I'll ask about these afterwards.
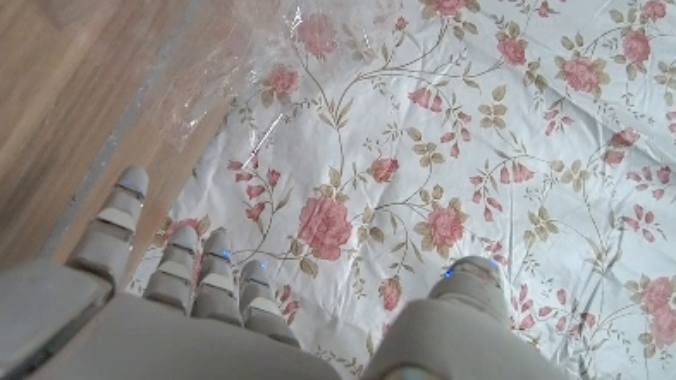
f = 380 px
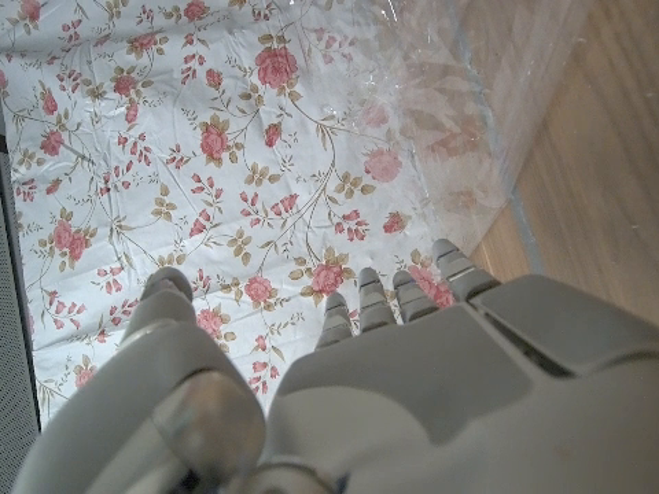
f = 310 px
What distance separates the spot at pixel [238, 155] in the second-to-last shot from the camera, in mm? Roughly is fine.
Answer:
Around 548 mm.
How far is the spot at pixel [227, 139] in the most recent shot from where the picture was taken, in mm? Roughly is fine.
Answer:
Close to 606 mm.
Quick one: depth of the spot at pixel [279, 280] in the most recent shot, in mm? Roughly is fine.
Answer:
Approximately 560 mm.
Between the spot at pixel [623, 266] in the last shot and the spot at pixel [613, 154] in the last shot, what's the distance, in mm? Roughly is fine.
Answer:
The distance is about 51 mm.
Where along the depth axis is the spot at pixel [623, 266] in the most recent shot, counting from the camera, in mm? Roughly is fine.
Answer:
151 mm, roughly.
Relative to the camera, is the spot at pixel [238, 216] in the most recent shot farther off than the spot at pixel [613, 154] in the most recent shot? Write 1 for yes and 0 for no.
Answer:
1
